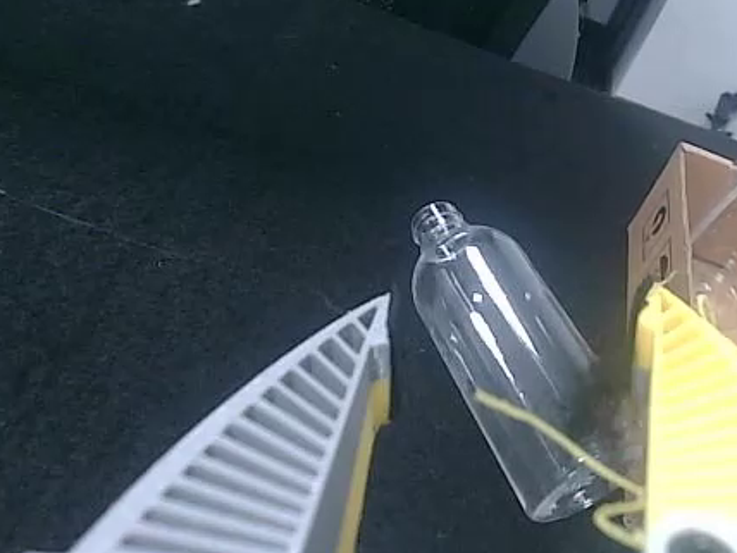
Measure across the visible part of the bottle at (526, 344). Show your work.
Physical size: about 4.1 cm
Endpoints: (457, 383), (570, 321)
Apparent size = sqrt((570 - 457)^2 + (383 - 321)^2) = 129 px
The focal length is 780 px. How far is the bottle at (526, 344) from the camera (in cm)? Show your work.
Depth = focal length * physical size / apparent size = 780 * 4.1 / 129 = 24.8 cm
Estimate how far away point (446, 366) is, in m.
0.266
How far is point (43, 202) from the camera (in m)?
0.261
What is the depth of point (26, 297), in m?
0.233
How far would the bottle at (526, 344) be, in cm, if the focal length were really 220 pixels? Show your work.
Depth = focal length * physical size / apparent size = 220 * 4.1 / 129 = 7.0 cm
